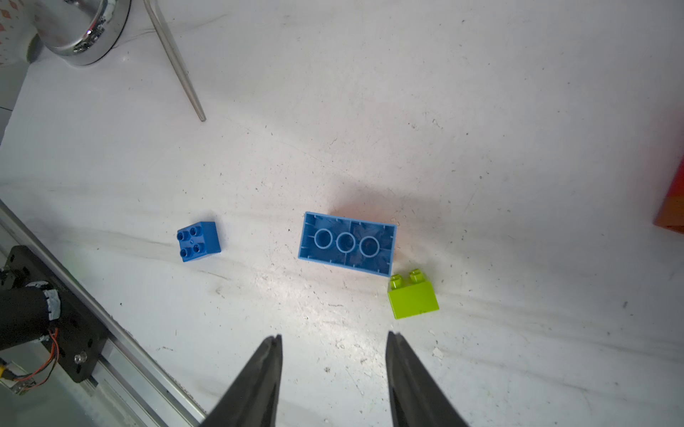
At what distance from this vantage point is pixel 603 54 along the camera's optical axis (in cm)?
17.5

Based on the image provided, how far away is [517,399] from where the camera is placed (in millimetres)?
178

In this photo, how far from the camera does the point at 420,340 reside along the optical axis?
0.647ft

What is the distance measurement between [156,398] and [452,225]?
34.8 cm

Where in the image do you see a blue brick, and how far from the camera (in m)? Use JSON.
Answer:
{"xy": [347, 244], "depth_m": 0.168}

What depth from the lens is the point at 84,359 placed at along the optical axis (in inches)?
10.97

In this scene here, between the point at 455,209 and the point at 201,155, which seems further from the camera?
the point at 201,155

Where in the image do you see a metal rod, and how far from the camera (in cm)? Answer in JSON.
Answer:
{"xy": [174, 59], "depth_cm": 27.8}

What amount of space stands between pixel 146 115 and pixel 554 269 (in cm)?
42.9

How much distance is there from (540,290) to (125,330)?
416 mm

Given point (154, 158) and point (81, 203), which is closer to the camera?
point (154, 158)

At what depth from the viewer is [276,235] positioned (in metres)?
0.235

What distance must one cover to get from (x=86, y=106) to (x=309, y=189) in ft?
1.105

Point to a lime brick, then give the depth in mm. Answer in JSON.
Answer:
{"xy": [412, 297], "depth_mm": 171}

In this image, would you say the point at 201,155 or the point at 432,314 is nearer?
the point at 432,314

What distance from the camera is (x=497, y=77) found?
19.2 centimetres

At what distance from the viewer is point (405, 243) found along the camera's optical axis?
20.4cm

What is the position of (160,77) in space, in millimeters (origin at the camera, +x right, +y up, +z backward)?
(-205, 151, -285)

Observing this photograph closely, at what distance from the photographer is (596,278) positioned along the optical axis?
169 millimetres

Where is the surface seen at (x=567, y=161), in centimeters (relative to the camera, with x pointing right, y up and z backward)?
(17.4, 3.6, -17.7)
